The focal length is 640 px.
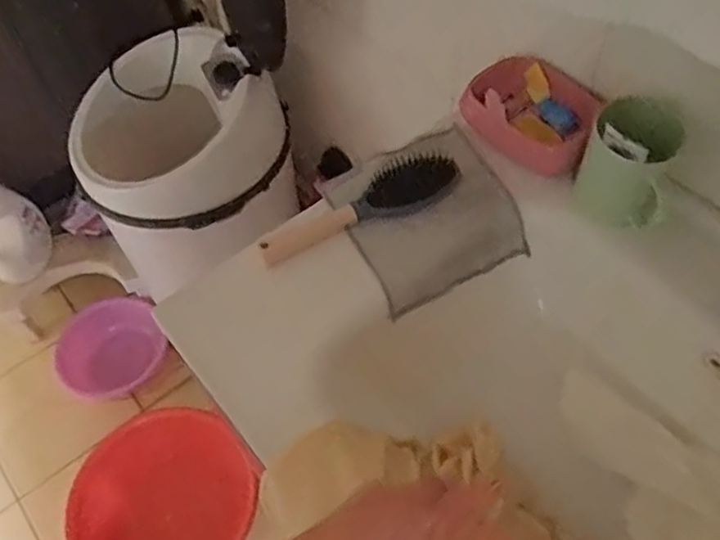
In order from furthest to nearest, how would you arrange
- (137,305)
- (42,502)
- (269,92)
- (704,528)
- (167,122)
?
(137,305) → (42,502) → (167,122) → (269,92) → (704,528)

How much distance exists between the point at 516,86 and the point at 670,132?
200mm

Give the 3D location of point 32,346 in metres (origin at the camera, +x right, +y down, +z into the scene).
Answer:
(-0.771, 0.180, 1.509)

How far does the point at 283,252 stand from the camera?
639 mm

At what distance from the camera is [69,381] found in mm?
1468

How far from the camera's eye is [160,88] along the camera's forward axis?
1188 mm

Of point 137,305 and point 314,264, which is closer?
point 314,264

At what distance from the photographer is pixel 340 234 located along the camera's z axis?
2.125ft

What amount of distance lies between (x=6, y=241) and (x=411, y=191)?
1.109 metres

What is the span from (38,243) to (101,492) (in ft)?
1.849

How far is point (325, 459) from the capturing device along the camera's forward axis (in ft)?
1.791

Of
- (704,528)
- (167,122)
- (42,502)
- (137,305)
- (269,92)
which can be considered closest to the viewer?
(704,528)

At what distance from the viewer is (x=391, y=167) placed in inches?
26.87

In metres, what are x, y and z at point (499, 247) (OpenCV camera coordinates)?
(0.147, -0.024, 0.678)

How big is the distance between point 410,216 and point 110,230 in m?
1.004

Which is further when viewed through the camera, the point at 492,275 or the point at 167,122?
the point at 167,122

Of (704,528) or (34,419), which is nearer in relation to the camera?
(704,528)

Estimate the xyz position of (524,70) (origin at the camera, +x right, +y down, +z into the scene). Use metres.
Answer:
(0.186, -0.224, 0.722)

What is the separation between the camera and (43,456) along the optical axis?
1.393 meters

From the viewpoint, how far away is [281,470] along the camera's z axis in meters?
0.536

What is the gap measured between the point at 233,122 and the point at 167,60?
0.698ft

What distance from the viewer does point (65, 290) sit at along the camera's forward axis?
4.935ft

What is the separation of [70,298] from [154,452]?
1.450ft
